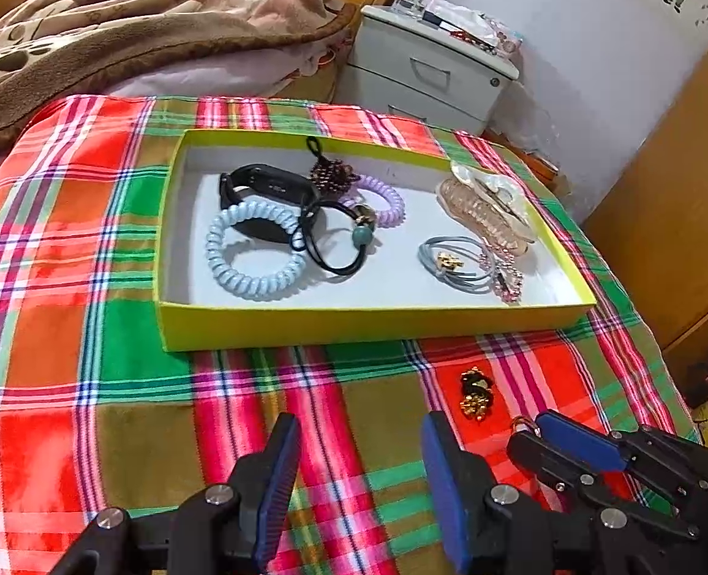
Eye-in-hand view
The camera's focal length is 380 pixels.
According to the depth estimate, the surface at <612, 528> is 5.5cm from the camera.
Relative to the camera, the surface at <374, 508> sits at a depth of 13.6cm.
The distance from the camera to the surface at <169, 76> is 41.2cm.
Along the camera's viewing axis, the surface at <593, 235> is 122.7cm out.
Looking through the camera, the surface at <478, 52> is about 73.4cm away.
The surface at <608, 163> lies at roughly 115.1cm from the camera.
